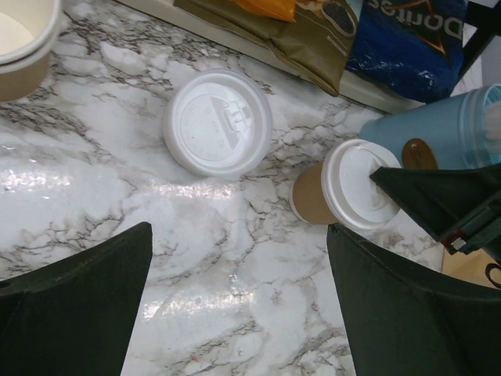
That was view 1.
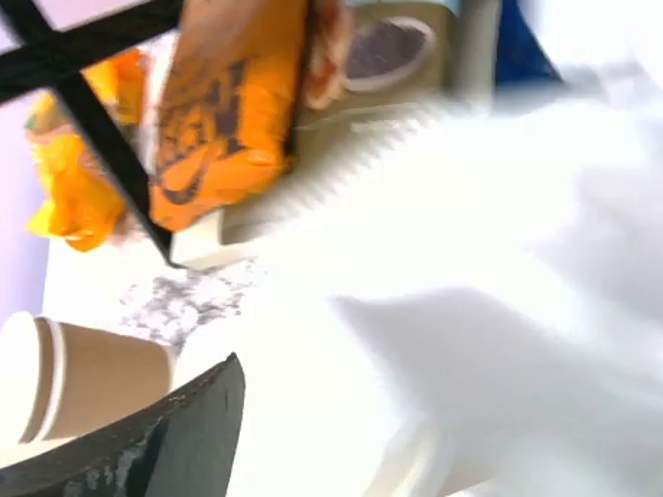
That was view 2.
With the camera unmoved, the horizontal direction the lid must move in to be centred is right.
